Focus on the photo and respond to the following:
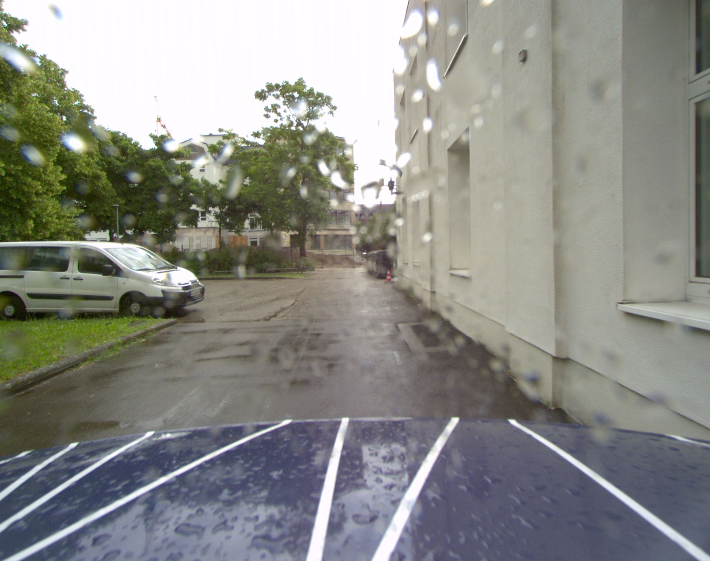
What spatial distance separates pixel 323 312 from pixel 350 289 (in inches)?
184

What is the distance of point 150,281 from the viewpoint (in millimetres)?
7320

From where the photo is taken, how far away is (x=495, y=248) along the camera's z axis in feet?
13.3

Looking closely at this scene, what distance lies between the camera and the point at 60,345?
5390mm

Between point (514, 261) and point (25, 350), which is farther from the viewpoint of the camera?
point (25, 350)

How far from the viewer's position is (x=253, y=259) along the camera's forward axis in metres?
23.2

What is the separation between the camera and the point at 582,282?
2538 millimetres

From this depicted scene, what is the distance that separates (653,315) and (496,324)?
2.08 metres

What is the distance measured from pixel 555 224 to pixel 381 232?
64.2 meters

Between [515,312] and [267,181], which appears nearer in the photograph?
[515,312]

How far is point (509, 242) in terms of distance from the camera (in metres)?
3.46

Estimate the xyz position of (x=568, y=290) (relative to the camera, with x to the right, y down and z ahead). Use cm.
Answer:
(176, 7, 274)

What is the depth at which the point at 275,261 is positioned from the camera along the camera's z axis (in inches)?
936

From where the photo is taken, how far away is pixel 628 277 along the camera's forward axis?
2166 millimetres

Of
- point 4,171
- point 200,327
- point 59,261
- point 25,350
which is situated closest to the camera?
point 25,350

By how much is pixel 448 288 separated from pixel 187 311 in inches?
238

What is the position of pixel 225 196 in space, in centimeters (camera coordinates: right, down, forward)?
(-898, -583, 2189)

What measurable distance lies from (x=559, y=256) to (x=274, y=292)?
36.1ft

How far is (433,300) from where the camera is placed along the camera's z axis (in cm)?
734

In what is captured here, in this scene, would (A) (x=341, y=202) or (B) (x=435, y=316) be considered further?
(A) (x=341, y=202)

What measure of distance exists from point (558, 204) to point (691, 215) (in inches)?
30.7

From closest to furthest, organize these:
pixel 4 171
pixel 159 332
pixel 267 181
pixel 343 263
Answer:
1. pixel 159 332
2. pixel 4 171
3. pixel 267 181
4. pixel 343 263

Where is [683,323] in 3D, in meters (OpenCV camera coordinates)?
(2.14, 0.27, 2.21)
